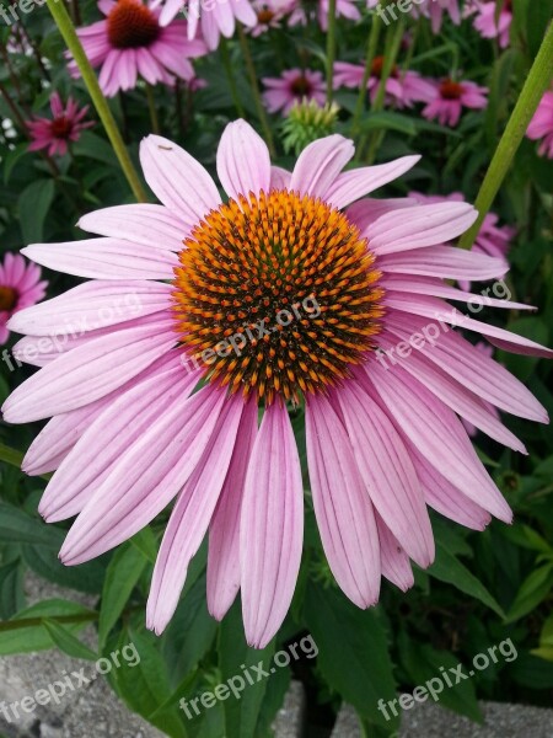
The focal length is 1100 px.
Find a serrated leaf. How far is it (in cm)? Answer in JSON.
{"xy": [352, 652], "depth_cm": 22.7}
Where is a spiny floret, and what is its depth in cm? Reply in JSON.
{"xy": [277, 294], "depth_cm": 19.4}
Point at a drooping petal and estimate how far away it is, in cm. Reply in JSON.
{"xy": [269, 527], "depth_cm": 17.6}
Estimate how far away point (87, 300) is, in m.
0.193
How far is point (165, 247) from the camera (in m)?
0.201
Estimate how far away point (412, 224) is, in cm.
19.4
